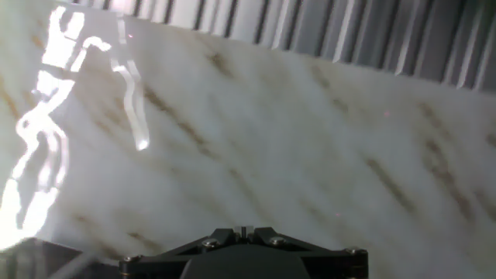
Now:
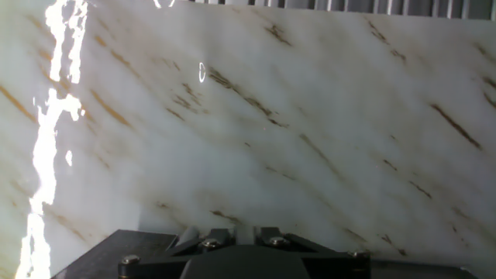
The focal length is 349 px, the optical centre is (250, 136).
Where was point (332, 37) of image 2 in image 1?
[276, 75]
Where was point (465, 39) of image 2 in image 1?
[411, 98]
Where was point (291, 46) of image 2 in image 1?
[232, 78]
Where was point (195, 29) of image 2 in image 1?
[137, 45]
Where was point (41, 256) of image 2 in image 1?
out of view
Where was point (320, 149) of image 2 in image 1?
[247, 187]
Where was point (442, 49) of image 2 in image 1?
[385, 105]
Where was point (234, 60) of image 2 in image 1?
[172, 82]
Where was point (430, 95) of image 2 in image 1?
[366, 149]
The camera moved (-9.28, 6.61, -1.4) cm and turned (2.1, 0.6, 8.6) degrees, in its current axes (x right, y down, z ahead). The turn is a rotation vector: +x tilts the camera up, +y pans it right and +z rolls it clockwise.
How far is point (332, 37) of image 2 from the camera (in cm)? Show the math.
Match in image 1: (276, 75)
Lens distortion: small
Without the rotation = (276, 75) rotated by (-2.1, -0.6, -8.6) degrees = (264, 85)
Parallax in x = 264 - 332 = -68 px
Pixels from centre = 264 - 250 = 14 px
Depth = (focal length * move right - pixels from centre * move ahead) / parallax = (349 * (-9.28) - 14 * (-1.4)) / (-68) = (-3238.72 - (-19.6)) / (-68) = -3219.12 / (-68) = 47.3 cm
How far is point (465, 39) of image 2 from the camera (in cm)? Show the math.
Match in image 1: (411, 98)
Lens distortion: small
Without the rotation = (411, 98) rotated by (-2.1, -0.6, -8.6) degrees = (399, 88)
Parallax in x = 399 - 465 = -66 px
Pixels from centre = 399 - 250 = 149 px
Depth = (focal length * move right - pixels from centre * move ahead) / parallax = (349 * (-9.28) - 149 * (-1.4)) / (-66) = (-3238.72 - (-208.6)) / (-66) = -3030.12 / (-66) = 45.9 cm
